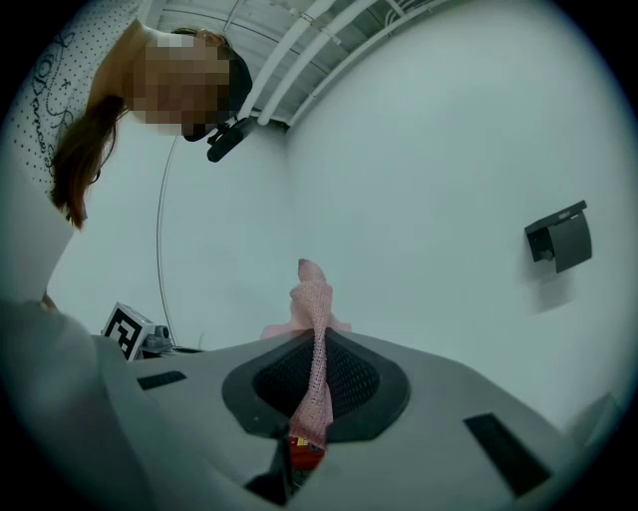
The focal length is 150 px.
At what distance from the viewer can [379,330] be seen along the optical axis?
1.860 feet

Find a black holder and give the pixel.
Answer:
[558,237]

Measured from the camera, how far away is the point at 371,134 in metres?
0.582

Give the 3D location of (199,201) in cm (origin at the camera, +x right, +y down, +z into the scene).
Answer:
(-61.5, -27.8, 63.6)

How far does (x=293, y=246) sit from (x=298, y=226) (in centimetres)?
14.3

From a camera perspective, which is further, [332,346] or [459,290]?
[459,290]

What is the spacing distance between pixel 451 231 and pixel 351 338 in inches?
20.05

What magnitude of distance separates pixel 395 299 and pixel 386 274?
0.333 ft

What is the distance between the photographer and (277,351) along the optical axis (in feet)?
0.231

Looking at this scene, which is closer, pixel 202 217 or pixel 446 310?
pixel 446 310

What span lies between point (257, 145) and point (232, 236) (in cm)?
81.1

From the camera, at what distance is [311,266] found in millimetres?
148

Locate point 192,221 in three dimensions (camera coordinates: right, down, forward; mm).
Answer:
(-610, -164, 596)

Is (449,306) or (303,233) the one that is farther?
(303,233)

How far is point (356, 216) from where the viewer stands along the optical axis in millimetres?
664

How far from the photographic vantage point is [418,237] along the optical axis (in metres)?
0.469

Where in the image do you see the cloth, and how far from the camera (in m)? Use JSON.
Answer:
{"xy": [311, 298], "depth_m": 0.119}

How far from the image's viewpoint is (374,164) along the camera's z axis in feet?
1.924

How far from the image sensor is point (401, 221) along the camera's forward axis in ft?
1.686
